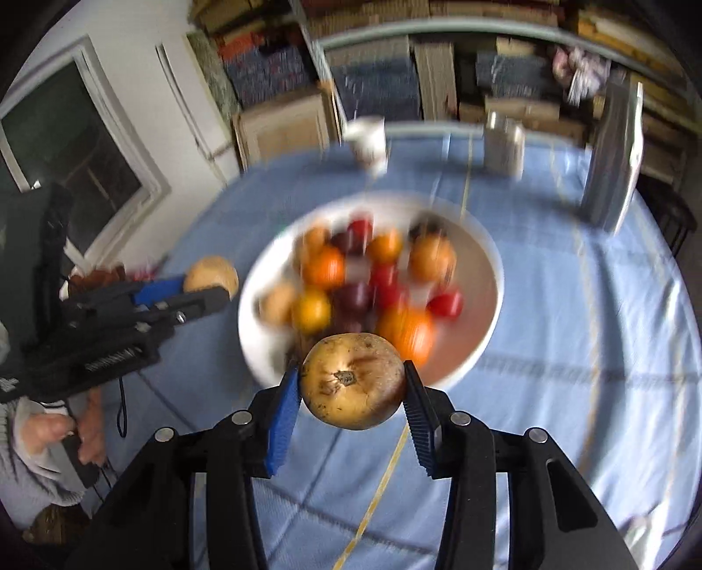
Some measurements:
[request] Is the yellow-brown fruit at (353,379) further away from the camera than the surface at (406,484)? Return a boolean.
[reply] False
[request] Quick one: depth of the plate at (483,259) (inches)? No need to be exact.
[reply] 9 inches.
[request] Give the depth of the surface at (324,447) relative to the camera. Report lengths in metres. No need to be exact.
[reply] 0.20 metres.
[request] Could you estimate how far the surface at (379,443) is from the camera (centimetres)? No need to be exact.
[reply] 19 centimetres.
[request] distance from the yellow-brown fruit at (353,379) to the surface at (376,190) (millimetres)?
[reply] 361 millimetres.
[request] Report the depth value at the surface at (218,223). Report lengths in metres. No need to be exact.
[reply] 0.47 metres.
